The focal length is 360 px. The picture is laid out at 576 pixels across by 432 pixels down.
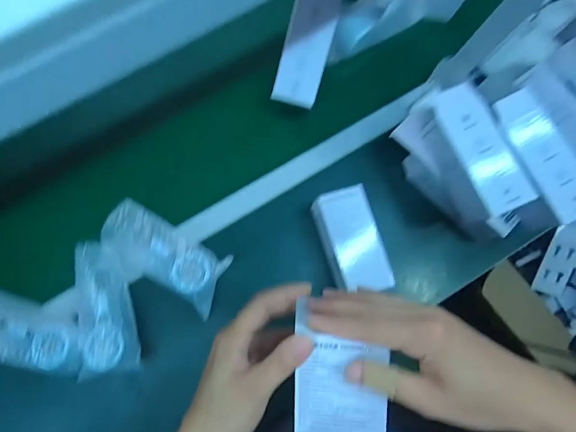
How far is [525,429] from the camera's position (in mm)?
239

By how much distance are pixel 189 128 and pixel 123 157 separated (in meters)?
0.141

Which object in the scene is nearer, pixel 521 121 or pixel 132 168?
pixel 521 121

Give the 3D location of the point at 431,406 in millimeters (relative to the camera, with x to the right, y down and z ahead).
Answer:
(95, 127, 245)

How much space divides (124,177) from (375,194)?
478mm

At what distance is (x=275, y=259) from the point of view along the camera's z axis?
65.2cm

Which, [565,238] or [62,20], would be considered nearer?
[62,20]

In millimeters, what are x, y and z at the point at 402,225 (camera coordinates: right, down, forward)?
(204, 17, 657)

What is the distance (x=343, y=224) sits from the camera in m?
0.555

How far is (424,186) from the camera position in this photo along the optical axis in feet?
2.046

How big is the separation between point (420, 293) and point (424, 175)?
20.5 centimetres

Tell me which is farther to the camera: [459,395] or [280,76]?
[280,76]

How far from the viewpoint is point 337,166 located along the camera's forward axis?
0.642 meters

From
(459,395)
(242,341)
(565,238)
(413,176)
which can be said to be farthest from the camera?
(565,238)

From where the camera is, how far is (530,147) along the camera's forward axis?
1.657 feet

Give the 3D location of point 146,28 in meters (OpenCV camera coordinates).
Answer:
(-0.079, -0.104, 0.194)

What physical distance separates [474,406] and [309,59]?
20.34 inches

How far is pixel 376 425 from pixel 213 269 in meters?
0.323

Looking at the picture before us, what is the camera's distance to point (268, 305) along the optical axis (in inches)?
11.62

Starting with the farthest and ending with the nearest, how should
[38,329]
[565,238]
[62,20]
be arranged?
[565,238], [38,329], [62,20]

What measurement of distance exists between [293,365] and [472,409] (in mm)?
120

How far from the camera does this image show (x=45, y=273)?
2.347ft

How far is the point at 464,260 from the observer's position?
24.80 inches
